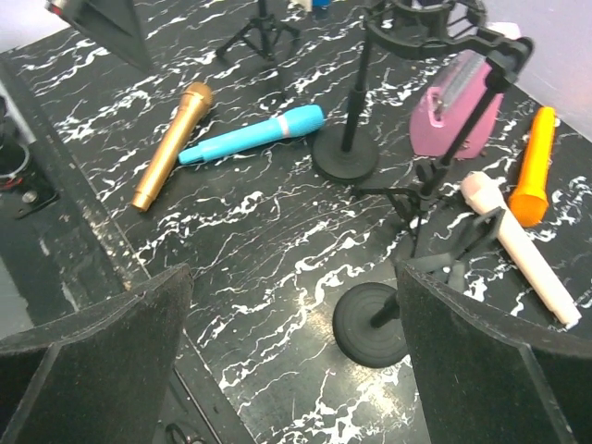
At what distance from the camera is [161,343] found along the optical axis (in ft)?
0.385

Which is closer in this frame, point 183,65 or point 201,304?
point 201,304

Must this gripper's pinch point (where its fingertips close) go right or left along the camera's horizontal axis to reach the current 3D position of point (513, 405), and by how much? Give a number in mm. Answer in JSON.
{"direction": "right", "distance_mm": 43}

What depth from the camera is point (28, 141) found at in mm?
599

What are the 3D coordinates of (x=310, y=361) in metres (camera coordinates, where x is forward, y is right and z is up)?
(0.463, 0.018, -0.173)

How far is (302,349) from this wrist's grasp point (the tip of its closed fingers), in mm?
349

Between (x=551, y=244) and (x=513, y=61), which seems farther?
(x=551, y=244)

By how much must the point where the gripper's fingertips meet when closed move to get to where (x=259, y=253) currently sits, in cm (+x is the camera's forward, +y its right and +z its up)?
(37.1, -5.1, -2.1)

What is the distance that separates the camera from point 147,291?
110 mm

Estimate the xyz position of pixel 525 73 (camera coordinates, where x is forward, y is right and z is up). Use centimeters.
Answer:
(63.6, 40.7, 27.0)

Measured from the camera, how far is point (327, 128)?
0.594 metres

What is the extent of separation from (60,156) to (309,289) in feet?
1.505

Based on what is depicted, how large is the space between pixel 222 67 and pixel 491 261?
1.836ft

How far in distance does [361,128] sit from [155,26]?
18.04 inches

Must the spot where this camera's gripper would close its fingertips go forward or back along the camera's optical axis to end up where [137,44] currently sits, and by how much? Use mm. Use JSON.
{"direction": "forward", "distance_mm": 199}

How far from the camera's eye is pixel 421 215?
457 mm

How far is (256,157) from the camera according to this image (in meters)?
0.586

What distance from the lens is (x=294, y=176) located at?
1.880ft

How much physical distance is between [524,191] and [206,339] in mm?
490

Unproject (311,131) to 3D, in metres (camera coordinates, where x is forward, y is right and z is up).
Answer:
(0.589, 0.024, 0.152)

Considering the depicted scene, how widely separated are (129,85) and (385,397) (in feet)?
2.134

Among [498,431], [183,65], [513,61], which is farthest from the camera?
[183,65]

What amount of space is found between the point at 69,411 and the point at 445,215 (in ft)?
1.808

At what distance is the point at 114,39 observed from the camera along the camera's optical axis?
13.14 inches

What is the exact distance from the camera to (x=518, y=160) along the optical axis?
0.590m

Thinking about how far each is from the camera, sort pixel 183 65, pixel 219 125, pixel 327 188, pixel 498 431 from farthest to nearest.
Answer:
1. pixel 183 65
2. pixel 219 125
3. pixel 327 188
4. pixel 498 431

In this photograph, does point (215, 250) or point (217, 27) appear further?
point (217, 27)
